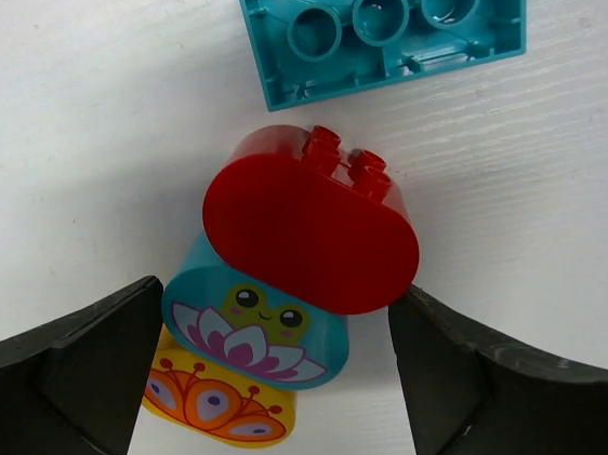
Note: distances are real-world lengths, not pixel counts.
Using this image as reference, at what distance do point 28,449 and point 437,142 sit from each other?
12.9cm

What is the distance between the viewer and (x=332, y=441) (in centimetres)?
20.2

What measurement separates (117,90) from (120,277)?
73 mm

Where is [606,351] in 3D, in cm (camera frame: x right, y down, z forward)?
(11.8, 4.9, 16.7)

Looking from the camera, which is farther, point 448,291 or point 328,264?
point 448,291

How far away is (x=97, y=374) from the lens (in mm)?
97

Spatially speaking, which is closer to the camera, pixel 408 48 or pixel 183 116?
pixel 408 48

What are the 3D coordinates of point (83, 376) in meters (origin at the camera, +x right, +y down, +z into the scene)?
(-0.049, 0.033, 0.090)

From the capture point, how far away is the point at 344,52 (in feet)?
0.36

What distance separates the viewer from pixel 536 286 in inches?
6.16

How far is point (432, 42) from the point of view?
11.3 centimetres

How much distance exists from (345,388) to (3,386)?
14.5cm

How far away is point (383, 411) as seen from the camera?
191 millimetres

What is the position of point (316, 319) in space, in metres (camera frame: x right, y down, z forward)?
(0.004, 0.028, 0.129)

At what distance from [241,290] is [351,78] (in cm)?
6.7

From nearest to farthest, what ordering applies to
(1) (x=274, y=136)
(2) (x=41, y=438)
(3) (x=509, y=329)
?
(2) (x=41, y=438) → (1) (x=274, y=136) → (3) (x=509, y=329)

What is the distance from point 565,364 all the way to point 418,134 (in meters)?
0.08

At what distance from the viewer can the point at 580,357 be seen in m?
0.17

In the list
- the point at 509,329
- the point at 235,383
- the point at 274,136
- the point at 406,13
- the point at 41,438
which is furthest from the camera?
the point at 509,329

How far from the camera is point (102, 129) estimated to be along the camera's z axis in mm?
140

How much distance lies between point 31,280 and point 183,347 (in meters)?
0.08

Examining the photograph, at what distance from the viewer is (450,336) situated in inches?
3.61
